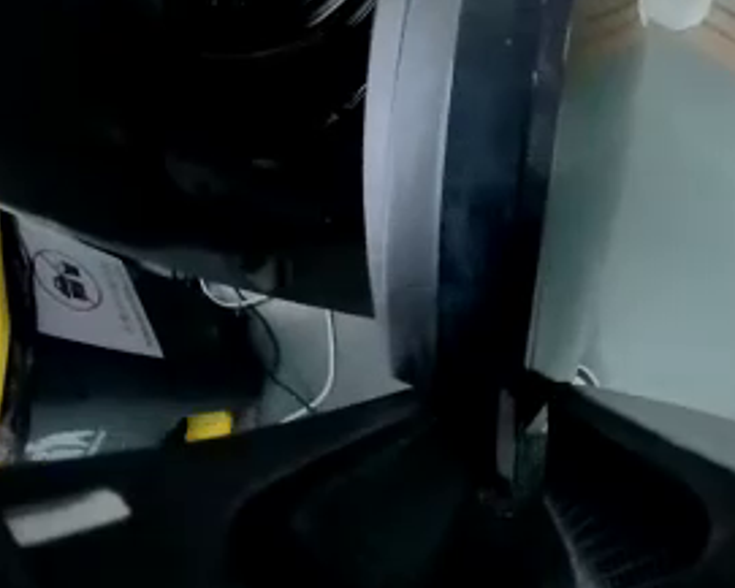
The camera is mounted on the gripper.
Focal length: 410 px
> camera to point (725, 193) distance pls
506 millimetres.
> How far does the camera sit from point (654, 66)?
598 millimetres.
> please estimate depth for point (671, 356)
523 millimetres.
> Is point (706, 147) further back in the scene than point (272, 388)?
No.
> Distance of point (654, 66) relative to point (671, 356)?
589 millimetres.
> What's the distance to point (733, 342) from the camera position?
478 millimetres.
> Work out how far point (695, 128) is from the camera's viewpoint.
544 millimetres.
